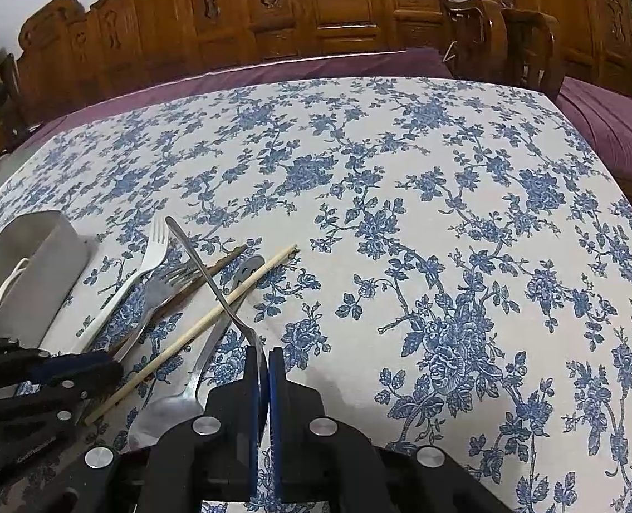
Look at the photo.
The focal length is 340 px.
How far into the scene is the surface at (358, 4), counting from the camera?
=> About 0.890 meters
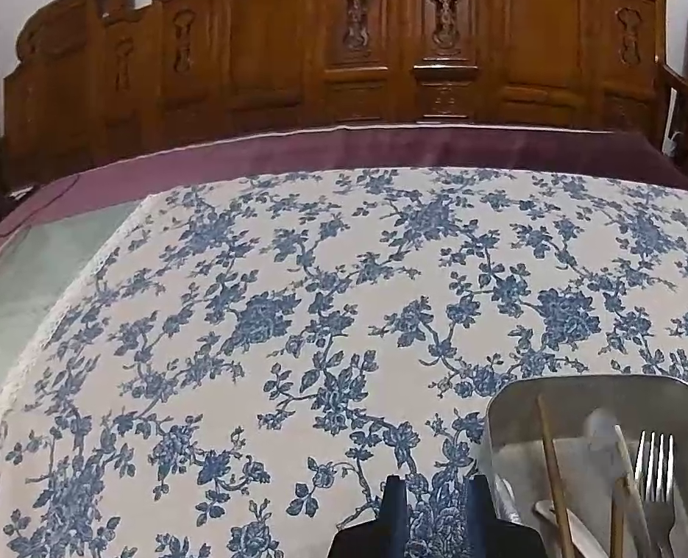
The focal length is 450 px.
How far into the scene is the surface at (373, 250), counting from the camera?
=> About 0.401 meters
